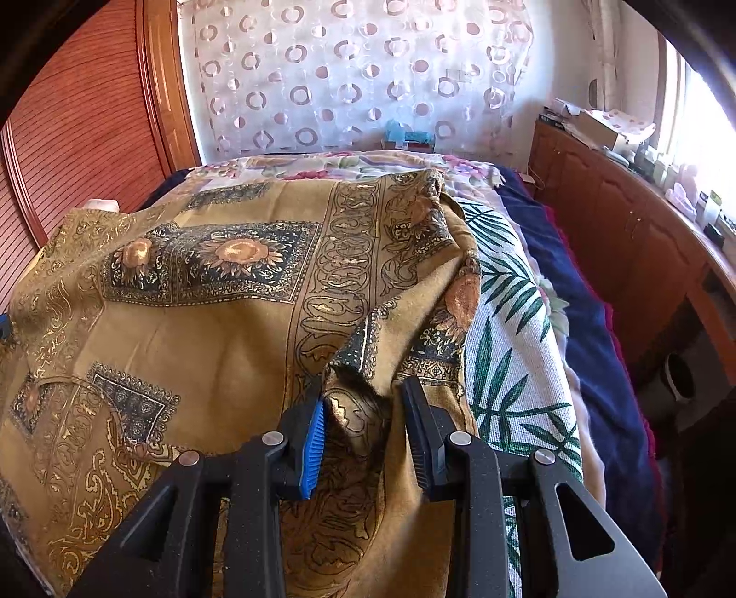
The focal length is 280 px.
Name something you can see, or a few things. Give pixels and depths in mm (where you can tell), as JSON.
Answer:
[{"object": "leaf-print blanket", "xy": [515, 331], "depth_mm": 159}, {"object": "blue blanket", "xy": [594, 322], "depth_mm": 524}, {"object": "wooden cabinet", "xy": [621, 207]}]

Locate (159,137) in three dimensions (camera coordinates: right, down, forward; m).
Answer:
(-0.893, -0.779, 0.834)

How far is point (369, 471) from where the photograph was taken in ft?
0.334

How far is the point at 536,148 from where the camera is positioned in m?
1.462

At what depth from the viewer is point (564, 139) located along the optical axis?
1.130m

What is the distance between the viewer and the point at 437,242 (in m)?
0.179

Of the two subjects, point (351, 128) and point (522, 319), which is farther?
point (351, 128)

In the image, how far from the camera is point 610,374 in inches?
16.98

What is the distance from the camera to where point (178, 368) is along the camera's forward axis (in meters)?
0.144

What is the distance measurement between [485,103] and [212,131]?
1.908 m

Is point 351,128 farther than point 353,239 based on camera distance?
Yes

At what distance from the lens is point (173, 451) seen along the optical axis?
0.109 meters

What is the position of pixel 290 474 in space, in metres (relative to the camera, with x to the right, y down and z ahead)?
(-0.020, 0.042, 0.067)

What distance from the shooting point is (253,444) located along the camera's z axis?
0.073 metres

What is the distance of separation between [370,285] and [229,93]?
2.152 m

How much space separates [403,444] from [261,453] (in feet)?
0.180

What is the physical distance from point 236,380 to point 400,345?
85mm

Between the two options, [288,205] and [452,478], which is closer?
[452,478]
